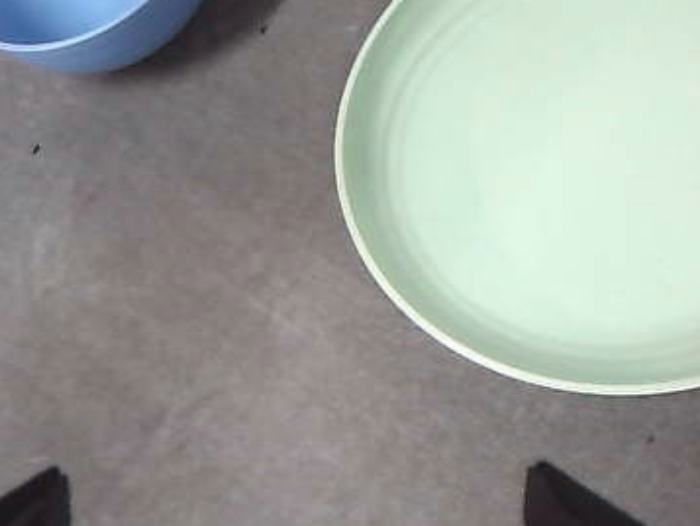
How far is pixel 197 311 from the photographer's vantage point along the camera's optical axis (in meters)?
0.364

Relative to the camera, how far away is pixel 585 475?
307 mm

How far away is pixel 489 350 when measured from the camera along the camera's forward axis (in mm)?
311

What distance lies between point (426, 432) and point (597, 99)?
14.5cm

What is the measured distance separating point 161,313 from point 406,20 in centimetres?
15.9

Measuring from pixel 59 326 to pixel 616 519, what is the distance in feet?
1.032

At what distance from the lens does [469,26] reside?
372mm

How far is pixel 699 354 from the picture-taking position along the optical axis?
0.991 ft

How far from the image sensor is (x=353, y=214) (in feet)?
1.099

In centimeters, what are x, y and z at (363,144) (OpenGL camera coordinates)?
(0.5, 4.8, -35.5)

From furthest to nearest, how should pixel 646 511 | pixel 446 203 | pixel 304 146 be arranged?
pixel 304 146, pixel 446 203, pixel 646 511

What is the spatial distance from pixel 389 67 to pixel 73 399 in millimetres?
191

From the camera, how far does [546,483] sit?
0.375ft

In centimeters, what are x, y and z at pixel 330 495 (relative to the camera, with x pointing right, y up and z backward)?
(-0.7, -8.6, -32.4)

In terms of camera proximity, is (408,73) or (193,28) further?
(193,28)

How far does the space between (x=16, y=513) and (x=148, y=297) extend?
273 mm

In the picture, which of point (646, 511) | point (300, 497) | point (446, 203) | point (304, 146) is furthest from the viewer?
point (304, 146)

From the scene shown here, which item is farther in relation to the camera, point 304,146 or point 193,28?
point 193,28

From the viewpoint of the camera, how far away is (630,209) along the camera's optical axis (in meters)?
0.334

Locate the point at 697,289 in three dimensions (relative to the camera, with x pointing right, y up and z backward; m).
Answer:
(0.121, -0.009, -0.318)

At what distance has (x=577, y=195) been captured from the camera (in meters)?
0.341

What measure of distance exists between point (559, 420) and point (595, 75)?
137mm

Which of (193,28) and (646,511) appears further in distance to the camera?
(193,28)
